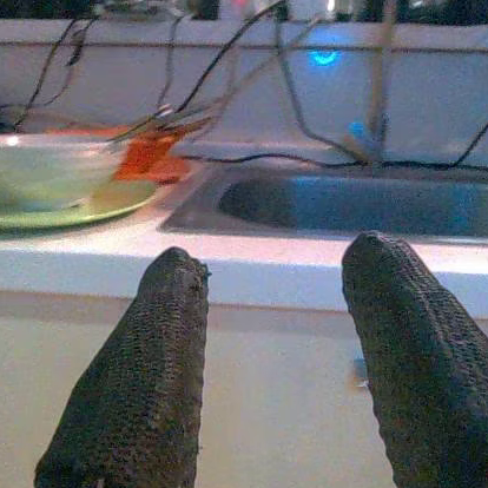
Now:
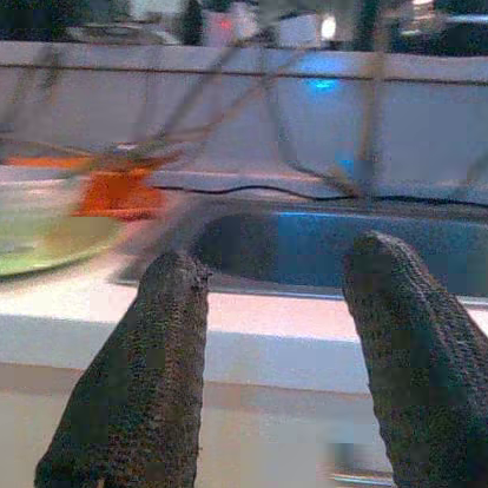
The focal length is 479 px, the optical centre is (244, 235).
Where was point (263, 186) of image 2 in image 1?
[278, 155]
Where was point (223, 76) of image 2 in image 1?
[239, 49]
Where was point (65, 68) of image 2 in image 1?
[88, 45]
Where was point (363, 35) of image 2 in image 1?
[372, 7]
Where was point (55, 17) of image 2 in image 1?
out of view
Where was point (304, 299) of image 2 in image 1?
[325, 242]
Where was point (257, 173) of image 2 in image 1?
[272, 142]
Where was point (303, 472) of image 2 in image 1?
[326, 385]
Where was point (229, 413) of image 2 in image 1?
[263, 334]
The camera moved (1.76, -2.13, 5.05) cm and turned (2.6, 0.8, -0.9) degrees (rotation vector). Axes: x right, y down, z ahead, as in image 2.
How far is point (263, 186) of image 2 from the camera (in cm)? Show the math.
Same point in image 1: (278, 155)
Lens distortion: small
Without the rotation = (278, 155) rotated by (-2.6, -0.8, 0.9) degrees = (272, 178)
Shift in x = 272 − 263 = 9 px, too small to triangulate
Depth ≈ 78.0 cm
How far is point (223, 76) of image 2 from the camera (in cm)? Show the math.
Same point in image 1: (239, 49)
Lens distortion: small
Without the rotation = (239, 49) rotated by (-2.6, -0.8, 0.9) degrees = (235, 73)
Shift in x = 235 − 223 = 12 px
Pixels from centre = 235 − 244 = -9 px
Depth = (focal length × move right − pixels from centre × move ahead) ÷ shift = (479 × 1.76 − (-9) × 5.05) ÷ 12 = (843.04 − (-45.45)) ÷ 12 = 888.49 ÷ 12 = 74.0 cm
